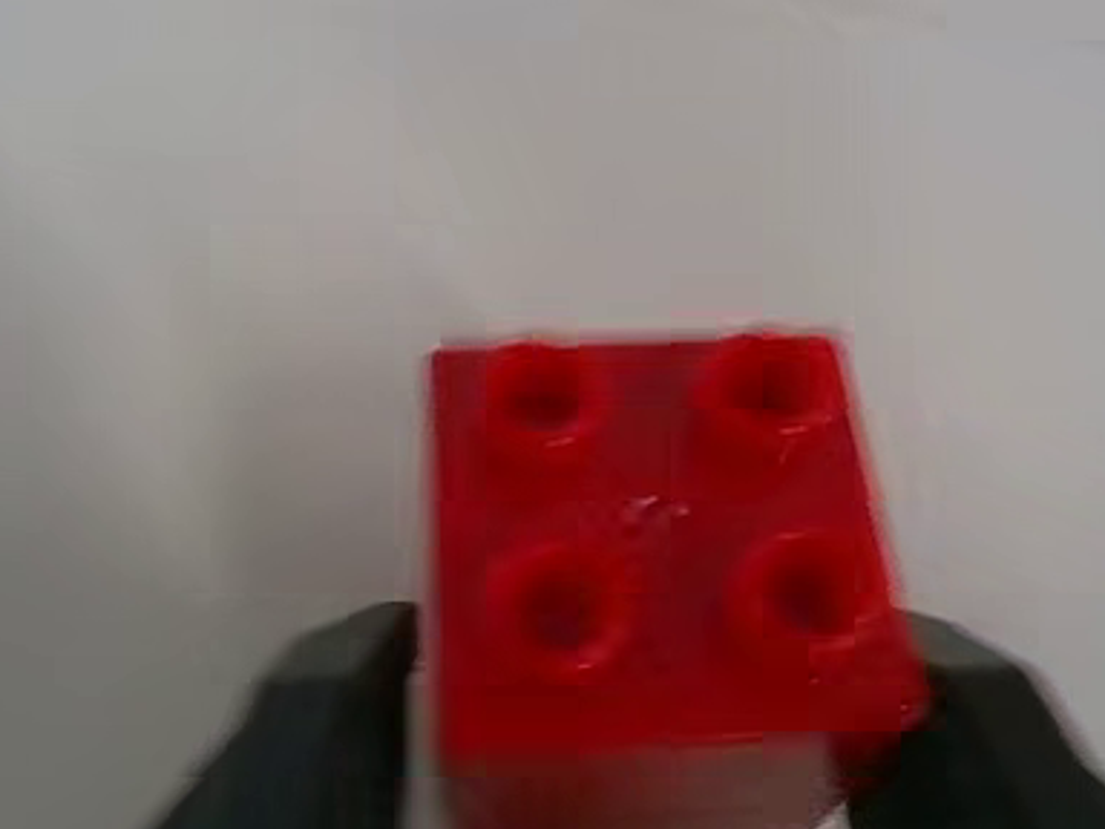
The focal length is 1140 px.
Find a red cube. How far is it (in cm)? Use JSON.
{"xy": [651, 580], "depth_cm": 7.9}
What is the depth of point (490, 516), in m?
0.081
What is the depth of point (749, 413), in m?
0.084
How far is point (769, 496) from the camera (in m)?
0.082
